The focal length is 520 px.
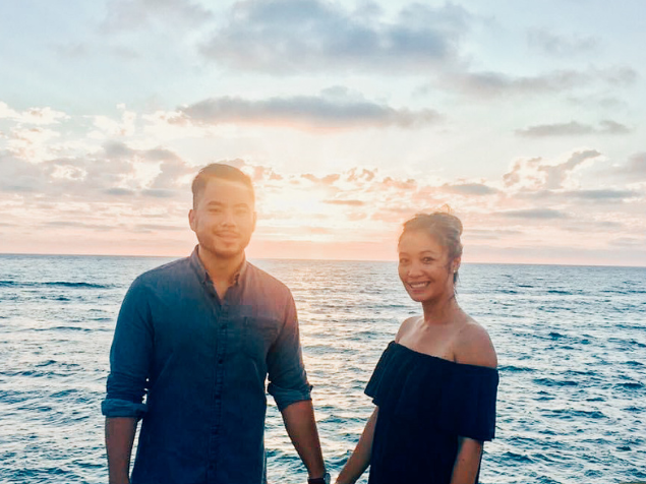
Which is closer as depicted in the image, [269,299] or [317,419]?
[269,299]

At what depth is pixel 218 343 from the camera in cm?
276

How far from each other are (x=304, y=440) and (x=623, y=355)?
92.5ft

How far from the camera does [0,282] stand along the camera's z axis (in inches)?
2603

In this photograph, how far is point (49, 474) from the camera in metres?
10.1

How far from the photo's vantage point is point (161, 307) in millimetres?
2729

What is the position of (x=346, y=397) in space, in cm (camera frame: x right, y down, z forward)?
(73, 484, 1626)

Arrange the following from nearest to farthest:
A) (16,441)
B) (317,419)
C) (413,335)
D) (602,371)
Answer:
(413,335)
(16,441)
(317,419)
(602,371)

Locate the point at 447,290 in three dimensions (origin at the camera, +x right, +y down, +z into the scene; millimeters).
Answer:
(760, 297, 3211)

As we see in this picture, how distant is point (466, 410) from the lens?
2.82 metres

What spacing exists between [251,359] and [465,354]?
1183 mm

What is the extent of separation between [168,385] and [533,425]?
13.9 meters

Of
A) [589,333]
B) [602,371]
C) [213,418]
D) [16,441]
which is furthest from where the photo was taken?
[589,333]

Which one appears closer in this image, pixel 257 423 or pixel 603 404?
pixel 257 423

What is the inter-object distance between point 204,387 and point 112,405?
1.53ft

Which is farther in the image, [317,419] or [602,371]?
[602,371]

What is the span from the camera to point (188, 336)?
2724 mm

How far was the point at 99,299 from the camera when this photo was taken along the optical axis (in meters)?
49.1

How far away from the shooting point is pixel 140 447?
2.79 m

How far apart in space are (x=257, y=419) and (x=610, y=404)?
17.6 m

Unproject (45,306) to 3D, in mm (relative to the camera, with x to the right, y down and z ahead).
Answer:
(-22132, 5154, 40997)

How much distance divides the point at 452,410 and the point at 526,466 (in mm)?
10142

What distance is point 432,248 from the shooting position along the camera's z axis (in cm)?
315
